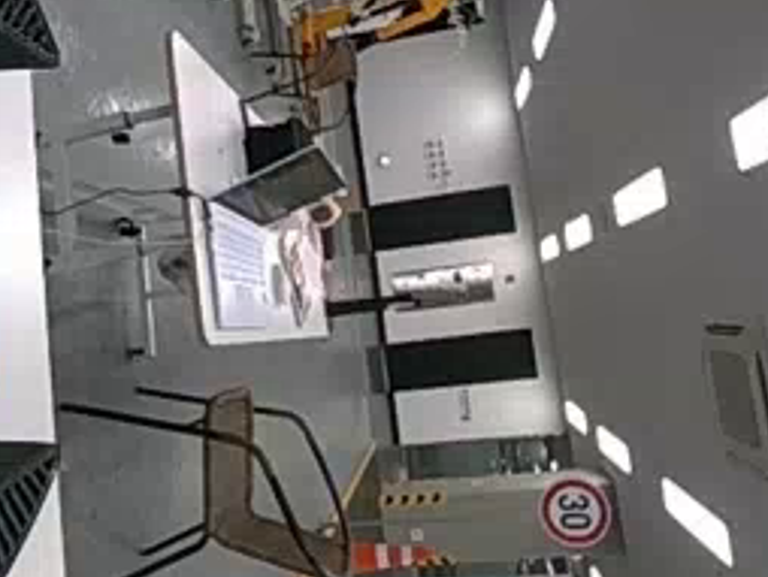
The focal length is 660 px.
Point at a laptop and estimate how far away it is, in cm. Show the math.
Position in the image: (300, 179)
Endpoints: (217, 300), (303, 148)
Span in the image = sqrt((303 - 217)^2 + (300 - 148)^2) = 175 px
True span ≈ 32.5 cm
Depth = focal length * true span / span in the image = 660 * 32.5 / 175 = 122.6 cm
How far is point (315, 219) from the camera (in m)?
2.21
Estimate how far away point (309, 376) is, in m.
5.44
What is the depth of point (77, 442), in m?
1.97
